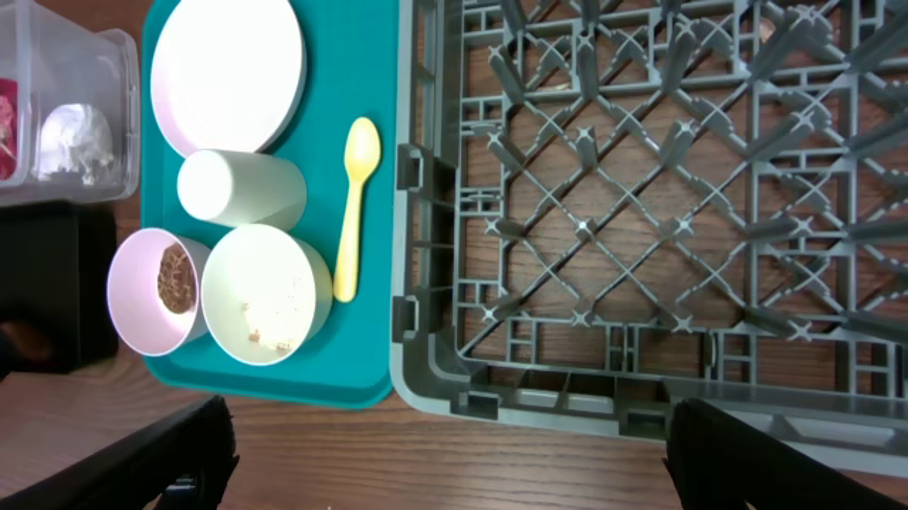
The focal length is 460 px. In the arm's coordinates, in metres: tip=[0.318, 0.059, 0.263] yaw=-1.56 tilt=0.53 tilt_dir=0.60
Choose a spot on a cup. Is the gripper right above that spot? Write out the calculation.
Cup: pixel (241, 189)
Going straight down, the gripper lands at: (560, 302)
Offset right in the picture ≈ -0.242 m
Offset up in the picture ≈ 0.087 m
Picture right, in the arm's axes = (cos(yaw), sin(yaw)) = (cos(-1.56), sin(-1.56)) = (0.011, -1.000)
Picture up, in the arm's axes = (-sin(yaw), cos(yaw)) = (1.000, 0.011)
Move = offset right × picture right + offset up × picture up = -0.242 × (0.011, -1.000) + 0.087 × (1.000, 0.011) = (0.084, 0.243) m
Target = tip + move = (0.318, 0.059) + (0.084, 0.243) = (0.402, 0.302) m
Length of the move = √(0.084² + 0.243²) = 0.257 m
Lined up (within 0.02 m)? 0.257 ≥ 0.02, so no
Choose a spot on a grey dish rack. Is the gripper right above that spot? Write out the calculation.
Grey dish rack: pixel (606, 397)
Going straight down, the gripper lands at: (560, 302)
Offset right in the picture ≈ 0.032 m
Offset up in the picture ≈ -0.051 m
Picture right, in the arm's axes = (cos(yaw), sin(yaw)) = (cos(-1.56), sin(-1.56)) = (0.011, -1.000)
Picture up, in the arm's axes = (-sin(yaw), cos(yaw)) = (1.000, 0.011)
Move = offset right × picture right + offset up × picture up = 0.032 × (0.011, -1.000) + (-0.051) × (1.000, 0.011) = (-0.051, -0.033) m
Target = tip + move = (0.318, 0.059) + (-0.051, -0.033) = (0.267, 0.026) m
Length of the move = √((-0.051)² + (-0.033)²) = 0.061 m
Lined up (within 0.02 m)? 0.061 ≥ 0.02, so no
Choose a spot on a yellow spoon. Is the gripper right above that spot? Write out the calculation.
Yellow spoon: pixel (363, 143)
Going straight down, the gripper lands at: (560, 302)
Offset right in the picture ≈ -0.166 m
Offset up in the picture ≈ 0.132 m
Picture right, in the arm's axes = (cos(yaw), sin(yaw)) = (cos(-1.56), sin(-1.56)) = (0.011, -1.000)
Picture up, in the arm's axes = (-sin(yaw), cos(yaw)) = (1.000, 0.011)
Move = offset right × picture right + offset up × picture up = -0.166 × (0.011, -1.000) + 0.132 × (1.000, 0.011) = (0.130, 0.167) m
Target = tip + move = (0.318, 0.059) + (0.130, 0.167) = (0.448, 0.226) m
Length of the move = √(0.130² + 0.167²) = 0.212 m
Lined up (within 0.02 m)? 0.212 ≥ 0.02, so no
